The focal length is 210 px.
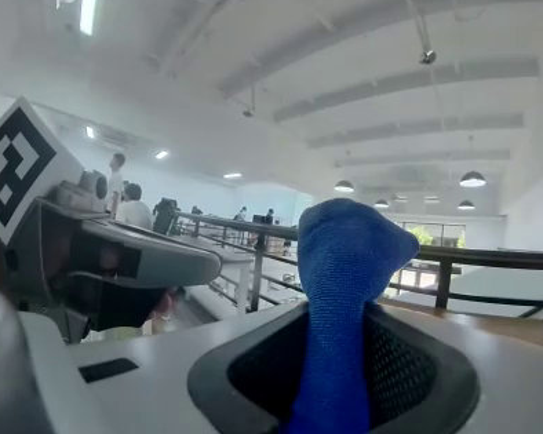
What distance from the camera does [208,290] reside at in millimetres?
2636

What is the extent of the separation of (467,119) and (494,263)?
4049 mm

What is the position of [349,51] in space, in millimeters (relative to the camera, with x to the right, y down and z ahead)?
(987, -2432, 2381)

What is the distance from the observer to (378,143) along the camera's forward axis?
4.417 m

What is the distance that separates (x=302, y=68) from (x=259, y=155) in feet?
7.306

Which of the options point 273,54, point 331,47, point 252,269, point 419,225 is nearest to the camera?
point 252,269

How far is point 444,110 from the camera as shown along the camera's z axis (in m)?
2.699

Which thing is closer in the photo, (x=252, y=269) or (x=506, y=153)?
(x=252, y=269)

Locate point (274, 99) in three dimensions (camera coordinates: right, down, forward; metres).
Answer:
(-0.029, -2.439, 4.084)

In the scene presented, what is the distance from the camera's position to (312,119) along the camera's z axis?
4397mm

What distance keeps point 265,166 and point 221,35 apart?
288.7cm

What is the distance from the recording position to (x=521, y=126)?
1.852 metres

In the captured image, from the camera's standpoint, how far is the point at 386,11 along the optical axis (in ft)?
5.002

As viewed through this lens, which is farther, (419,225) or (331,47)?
(419,225)

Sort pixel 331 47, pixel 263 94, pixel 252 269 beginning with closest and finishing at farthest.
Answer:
pixel 252 269 < pixel 331 47 < pixel 263 94

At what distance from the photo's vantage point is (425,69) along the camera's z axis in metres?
2.178

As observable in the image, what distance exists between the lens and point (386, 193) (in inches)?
211.98

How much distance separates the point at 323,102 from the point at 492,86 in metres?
3.115

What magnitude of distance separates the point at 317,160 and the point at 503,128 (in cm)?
467.9

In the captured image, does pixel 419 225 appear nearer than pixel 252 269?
No

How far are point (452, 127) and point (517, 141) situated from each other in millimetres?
1626

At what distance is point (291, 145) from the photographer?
207.65 inches

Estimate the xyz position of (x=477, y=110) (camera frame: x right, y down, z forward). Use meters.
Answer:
(3.625, -1.977, 2.309)
